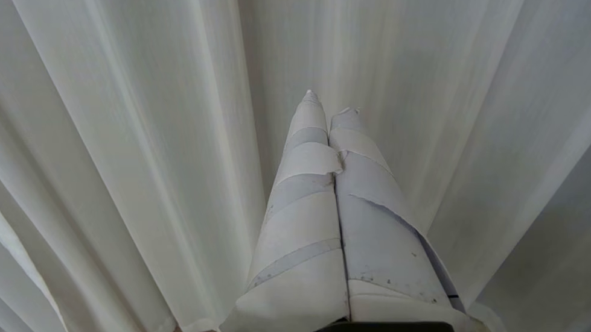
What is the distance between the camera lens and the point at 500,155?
2.140ft

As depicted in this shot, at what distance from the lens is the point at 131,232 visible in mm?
790

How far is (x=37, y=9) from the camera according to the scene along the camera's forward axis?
0.457m

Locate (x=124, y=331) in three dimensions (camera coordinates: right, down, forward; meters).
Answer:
(-0.410, 0.397, 0.947)

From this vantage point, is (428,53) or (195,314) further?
(195,314)

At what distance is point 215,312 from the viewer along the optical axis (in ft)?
3.512

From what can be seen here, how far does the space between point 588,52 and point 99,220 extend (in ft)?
2.706

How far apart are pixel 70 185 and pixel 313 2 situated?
0.491 m

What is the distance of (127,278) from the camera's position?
872 millimetres

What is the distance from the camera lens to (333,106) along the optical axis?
569mm

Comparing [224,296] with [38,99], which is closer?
[38,99]

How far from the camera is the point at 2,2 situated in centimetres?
44.7

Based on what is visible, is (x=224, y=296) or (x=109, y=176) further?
(x=224, y=296)

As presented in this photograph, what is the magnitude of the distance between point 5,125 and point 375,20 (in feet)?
1.686

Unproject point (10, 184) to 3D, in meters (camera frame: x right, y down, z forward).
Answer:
(-0.420, 0.028, 0.572)

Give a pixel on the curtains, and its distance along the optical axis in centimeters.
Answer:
(118,112), 57.6 centimeters

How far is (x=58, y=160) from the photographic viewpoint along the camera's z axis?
611 mm

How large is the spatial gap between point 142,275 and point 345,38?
2.339 feet
